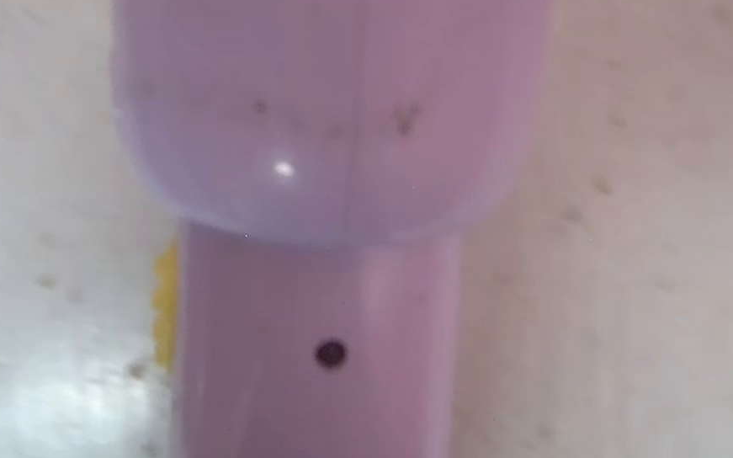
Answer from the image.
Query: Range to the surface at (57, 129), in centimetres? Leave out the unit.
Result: 7.9
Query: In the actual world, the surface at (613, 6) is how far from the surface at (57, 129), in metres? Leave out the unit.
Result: 0.084
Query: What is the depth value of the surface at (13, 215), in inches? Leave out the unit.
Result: 3.2
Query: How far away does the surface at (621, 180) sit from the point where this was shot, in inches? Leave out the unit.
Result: 3.6
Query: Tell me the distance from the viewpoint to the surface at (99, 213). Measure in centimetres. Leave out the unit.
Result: 8.4
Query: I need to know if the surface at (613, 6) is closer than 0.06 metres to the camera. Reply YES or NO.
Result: NO
